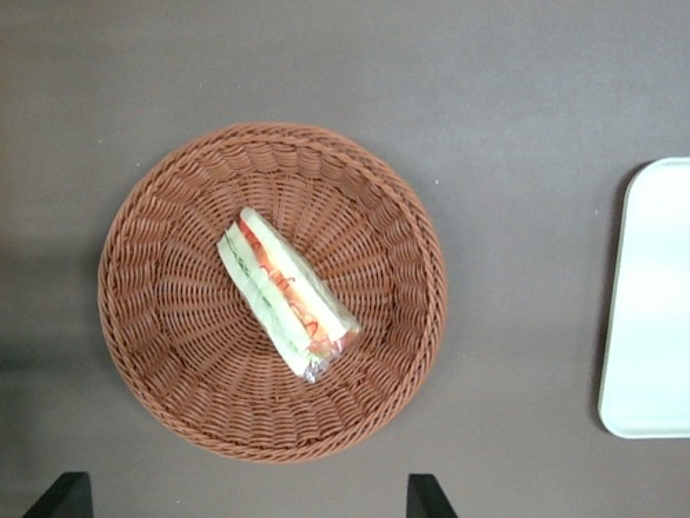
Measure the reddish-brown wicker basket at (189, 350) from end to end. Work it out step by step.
Physical size ~ 29.0 cm
Edges: (100, 292), (445, 292)
Size in the image = 445 - 100 = 345 px
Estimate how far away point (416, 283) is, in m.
0.460
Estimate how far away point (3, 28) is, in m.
0.453
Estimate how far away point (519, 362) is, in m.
0.520
